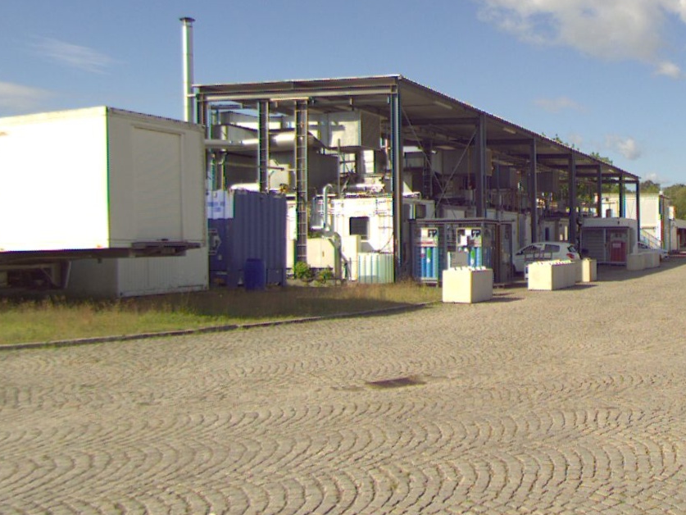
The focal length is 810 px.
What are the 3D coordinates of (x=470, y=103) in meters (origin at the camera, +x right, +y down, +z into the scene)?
(5.37, -6.24, 33.67)

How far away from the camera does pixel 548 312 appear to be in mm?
15706

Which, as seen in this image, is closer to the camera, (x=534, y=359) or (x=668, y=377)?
(x=668, y=377)

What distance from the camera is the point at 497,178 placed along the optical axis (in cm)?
4396

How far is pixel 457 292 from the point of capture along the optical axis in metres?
20.6

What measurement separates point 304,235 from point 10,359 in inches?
699

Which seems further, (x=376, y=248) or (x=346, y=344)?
(x=376, y=248)

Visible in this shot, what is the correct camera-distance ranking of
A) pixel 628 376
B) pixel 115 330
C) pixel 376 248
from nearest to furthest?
1. pixel 628 376
2. pixel 115 330
3. pixel 376 248

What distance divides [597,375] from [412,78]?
21.5m

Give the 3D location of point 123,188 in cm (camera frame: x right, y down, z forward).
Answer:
(-391, -124, 1597)

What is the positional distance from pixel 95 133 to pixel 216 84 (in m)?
15.9

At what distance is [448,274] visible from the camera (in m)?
20.8

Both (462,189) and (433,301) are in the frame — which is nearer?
(433,301)

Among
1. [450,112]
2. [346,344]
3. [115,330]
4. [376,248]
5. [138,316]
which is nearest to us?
[346,344]

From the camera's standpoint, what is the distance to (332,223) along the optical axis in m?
29.3

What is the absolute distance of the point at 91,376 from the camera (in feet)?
33.7

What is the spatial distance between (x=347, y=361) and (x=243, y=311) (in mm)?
5990

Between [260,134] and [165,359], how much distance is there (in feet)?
64.4

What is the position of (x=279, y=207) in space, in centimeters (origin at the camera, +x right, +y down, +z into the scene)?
(-181, -149, 2547)

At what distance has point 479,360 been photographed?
1047cm

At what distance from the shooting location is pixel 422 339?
12456mm

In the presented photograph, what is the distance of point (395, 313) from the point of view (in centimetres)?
1599

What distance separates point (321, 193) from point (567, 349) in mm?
18905
